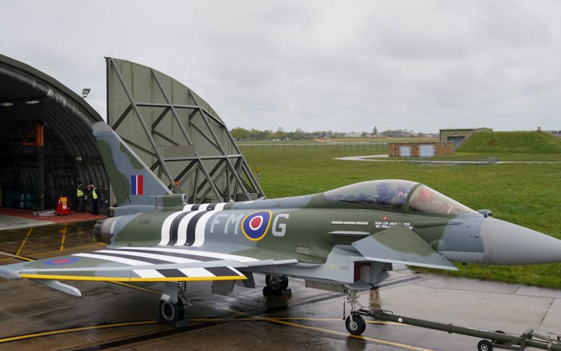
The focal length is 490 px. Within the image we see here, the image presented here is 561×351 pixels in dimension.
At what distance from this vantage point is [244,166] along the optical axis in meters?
24.0

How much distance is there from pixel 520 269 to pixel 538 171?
3202cm

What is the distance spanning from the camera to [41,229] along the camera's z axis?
70.6 ft

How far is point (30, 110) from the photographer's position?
2412cm

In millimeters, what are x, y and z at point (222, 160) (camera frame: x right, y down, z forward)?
(-2666, -675, 22713)

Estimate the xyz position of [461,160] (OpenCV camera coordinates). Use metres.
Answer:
(21.00, -1.70, 56.73)

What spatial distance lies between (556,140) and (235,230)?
78433 millimetres

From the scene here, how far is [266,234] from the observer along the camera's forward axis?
426 inches

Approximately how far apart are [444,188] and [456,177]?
698 centimetres

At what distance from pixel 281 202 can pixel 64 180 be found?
1925 centimetres

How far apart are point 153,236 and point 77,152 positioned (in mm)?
15020

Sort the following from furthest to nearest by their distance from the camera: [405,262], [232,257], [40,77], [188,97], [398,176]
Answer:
[398,176], [188,97], [40,77], [232,257], [405,262]

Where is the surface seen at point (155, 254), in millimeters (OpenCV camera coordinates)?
(-2740, 1720, 10857)

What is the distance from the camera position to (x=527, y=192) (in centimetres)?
2918

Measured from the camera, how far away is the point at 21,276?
8.79 meters

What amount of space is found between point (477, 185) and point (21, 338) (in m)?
29.5

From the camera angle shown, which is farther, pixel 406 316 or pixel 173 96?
pixel 173 96

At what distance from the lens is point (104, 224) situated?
12.9 m

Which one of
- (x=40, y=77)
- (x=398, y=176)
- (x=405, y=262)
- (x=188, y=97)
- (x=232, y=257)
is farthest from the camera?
(x=398, y=176)

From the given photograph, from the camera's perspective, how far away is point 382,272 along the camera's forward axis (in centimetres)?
978

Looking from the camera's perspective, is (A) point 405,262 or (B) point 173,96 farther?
(B) point 173,96

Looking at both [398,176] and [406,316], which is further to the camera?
[398,176]

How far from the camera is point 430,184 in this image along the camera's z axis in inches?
1330
